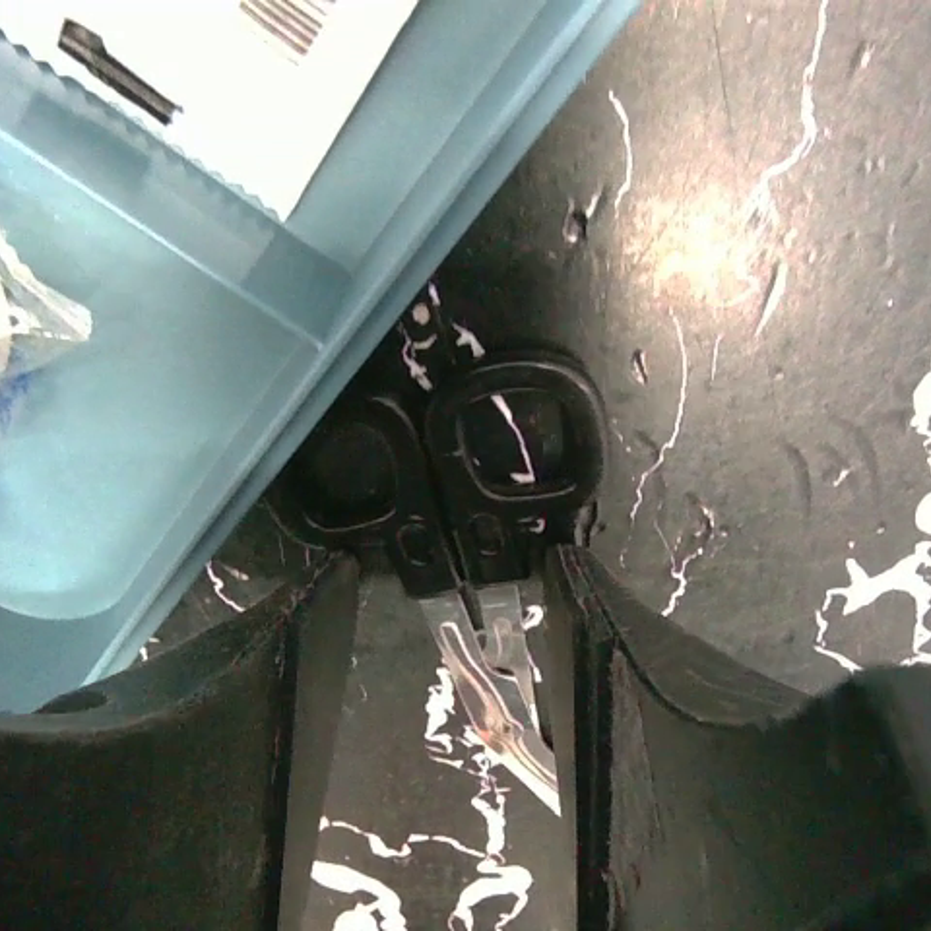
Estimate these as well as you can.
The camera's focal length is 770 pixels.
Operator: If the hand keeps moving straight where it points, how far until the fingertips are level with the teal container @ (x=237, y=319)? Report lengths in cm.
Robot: 1.5 cm.
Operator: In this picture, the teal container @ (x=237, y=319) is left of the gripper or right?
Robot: Left.
